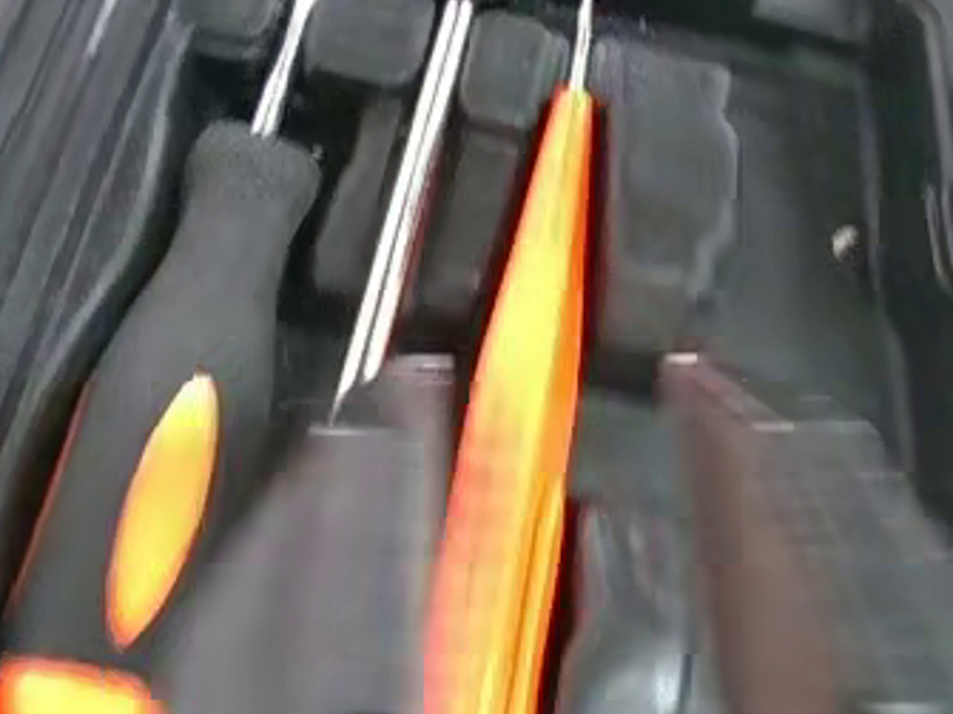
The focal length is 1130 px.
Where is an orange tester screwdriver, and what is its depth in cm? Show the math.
Position in the image: (504, 519)
Opposite edges: (461, 433), (571, 449)
Span in the image = √((571 - 461)² + (449 - 433)²) = 111 px
True span ≈ 1.5 cm
Depth = focal length × true span / span in the image = 1130 × 1.5 / 111 = 15.3 cm
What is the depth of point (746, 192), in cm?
18.5
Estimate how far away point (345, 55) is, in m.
0.163
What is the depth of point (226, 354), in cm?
13.9
